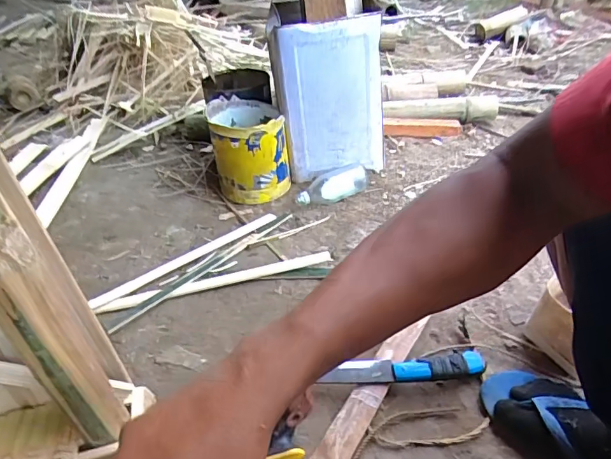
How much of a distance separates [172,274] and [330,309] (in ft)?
2.172

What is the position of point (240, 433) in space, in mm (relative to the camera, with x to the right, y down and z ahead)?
(-35, 109, 249)

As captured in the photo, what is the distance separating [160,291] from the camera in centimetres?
83.8

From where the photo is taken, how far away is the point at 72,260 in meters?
0.985

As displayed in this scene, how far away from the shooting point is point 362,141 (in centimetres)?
113.0

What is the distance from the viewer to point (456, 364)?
0.659 meters

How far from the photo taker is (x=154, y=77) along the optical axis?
1.491 meters

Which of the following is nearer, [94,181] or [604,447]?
[604,447]

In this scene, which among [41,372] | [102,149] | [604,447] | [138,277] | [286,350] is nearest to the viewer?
[286,350]

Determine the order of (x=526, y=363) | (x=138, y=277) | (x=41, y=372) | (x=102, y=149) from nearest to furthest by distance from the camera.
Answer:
(x=41, y=372) → (x=526, y=363) → (x=138, y=277) → (x=102, y=149)

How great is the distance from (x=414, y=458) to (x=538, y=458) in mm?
161

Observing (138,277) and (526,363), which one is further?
(138,277)

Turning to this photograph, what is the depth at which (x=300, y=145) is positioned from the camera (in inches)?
43.41

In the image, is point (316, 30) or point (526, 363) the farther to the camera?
point (316, 30)

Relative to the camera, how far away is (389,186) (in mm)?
1121

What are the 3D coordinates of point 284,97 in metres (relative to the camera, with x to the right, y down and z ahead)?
(-0.042, -0.275, 1.001)

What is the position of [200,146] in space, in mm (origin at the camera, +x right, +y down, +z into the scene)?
(-291, -228, 1335)

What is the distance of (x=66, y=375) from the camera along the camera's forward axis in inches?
14.37

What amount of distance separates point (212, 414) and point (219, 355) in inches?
19.50

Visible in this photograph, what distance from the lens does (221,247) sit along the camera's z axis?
94.0 cm

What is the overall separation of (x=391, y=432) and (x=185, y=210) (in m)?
0.694

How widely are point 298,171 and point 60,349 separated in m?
0.837

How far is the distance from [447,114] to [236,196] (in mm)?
724
